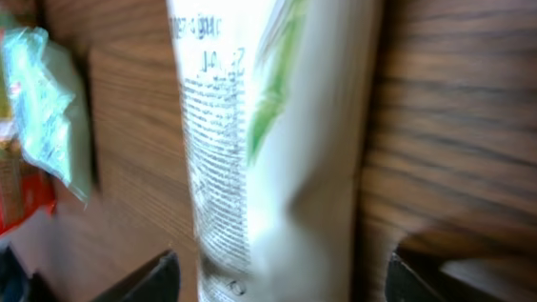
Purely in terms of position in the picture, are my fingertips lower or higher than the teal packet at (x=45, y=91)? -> The fingertips are lower in the picture.
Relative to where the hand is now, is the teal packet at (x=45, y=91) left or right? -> Should be left.
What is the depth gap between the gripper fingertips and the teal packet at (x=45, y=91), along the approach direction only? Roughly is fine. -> Approximately 14 centimetres.
